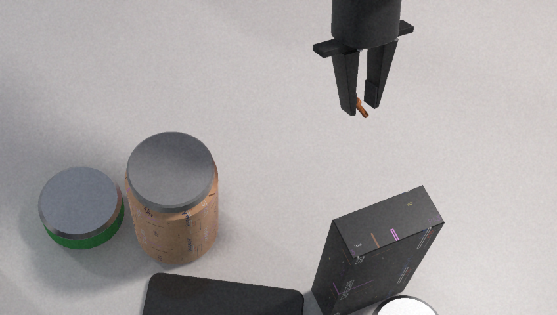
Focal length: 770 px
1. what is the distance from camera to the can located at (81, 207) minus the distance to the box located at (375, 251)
It's 14.9 cm deeper.
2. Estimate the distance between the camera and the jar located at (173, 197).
That's 69.3 cm.
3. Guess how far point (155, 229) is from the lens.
72.7 cm.
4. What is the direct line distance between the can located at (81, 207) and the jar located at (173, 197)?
About 14.6 cm, straight-line.
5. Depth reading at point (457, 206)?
Around 86.1 cm.
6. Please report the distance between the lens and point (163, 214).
I'd say 70.2 cm.
